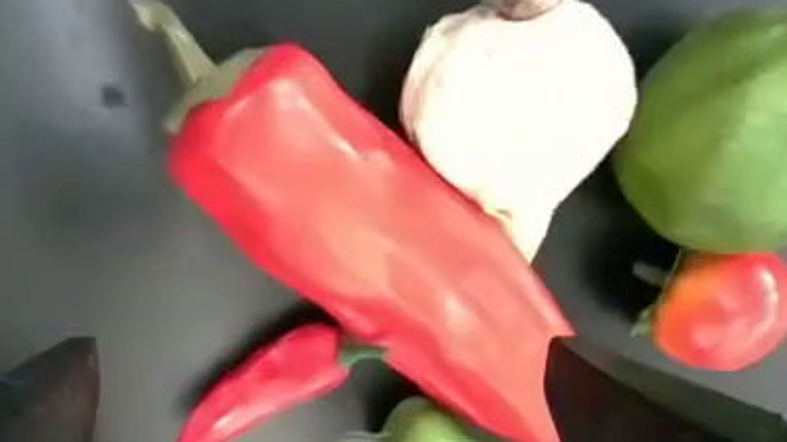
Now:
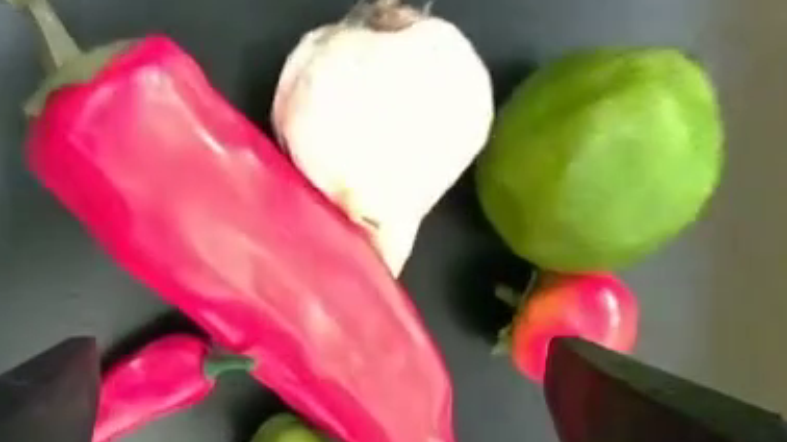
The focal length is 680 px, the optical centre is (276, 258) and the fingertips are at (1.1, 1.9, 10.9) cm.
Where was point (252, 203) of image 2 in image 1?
[385, 203]
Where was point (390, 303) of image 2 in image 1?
[524, 291]
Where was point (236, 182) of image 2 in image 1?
[368, 184]
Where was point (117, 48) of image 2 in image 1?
[249, 60]
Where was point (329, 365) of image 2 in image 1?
[463, 353]
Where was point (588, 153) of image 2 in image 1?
[744, 131]
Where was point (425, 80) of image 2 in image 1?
[560, 68]
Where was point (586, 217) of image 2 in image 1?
[740, 199]
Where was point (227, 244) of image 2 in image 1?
[361, 244]
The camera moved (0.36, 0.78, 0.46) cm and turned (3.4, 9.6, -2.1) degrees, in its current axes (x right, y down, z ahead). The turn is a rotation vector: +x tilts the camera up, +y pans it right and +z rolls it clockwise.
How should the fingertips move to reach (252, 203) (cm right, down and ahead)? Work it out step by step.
In image 1: (385, 203)
Lens distortion: small
Without the rotation = (385, 203) rotated by (-3.4, -9.6, 2.1) degrees = (271, 246)
Shift in y = 246 − 203 = 43 px
Pixels from centre = 246 − 258 = -12 px
Depth = (focal length × move down − pixels from centre × move ahead) / shift = (680 × 0.78 − (-12) × 0.46) / 43 = (530.4 − (-5.52)) / 43 = 535.92 / 43 = 12.5 cm
Right of the camera = (x − centre x) × depth / focal length = (252 − 276) × 12.5 / 680 = -0.4 cm
Down from the camera = (y − centre y) × depth / focal length = (203 − 258) × 12.5 / 680 = -1.0 cm
Offset = (right, down, depth) − fingertips = (-0.4, -1.0, 12.5) − (1.1, 1.9, 10.9) = (-1.5, -2.9, 1.6) cm
Would the fingertips close on that exact spot? no
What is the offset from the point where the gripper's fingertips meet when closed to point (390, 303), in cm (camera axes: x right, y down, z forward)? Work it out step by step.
In image 1: (524, 291)
Lens distortion: small
Without the rotation = (524, 291) rotated by (-3.4, -9.6, 2.1) degrees = (400, 336)
Shift in y = 336 − 303 = 33 px
Pixels from centre = 336 − 258 = 78 px
Depth = (focal length × move down − pixels from centre × move ahead) / shift = (680 × 0.78 − 78 × 0.46) / 33 = (530.4 − 35.88) / 33 = 494.52 / 33 = 15.0 cm
Right of the camera = (x − centre x) × depth / focal length = (390 − 276) × 15.0 / 680 = 2.5 cm
Down from the camera = (y − centre y) × depth / focal length = (303 − 258) × 15.0 / 680 = 1.0 cm
Offset = (right, down, depth) − fingertips = (2.5, 1.0, 15.0) − (1.1, 1.9, 10.9) = (1.4, -0.9, 4.1) cm
Would the fingertips close on that exact spot? no
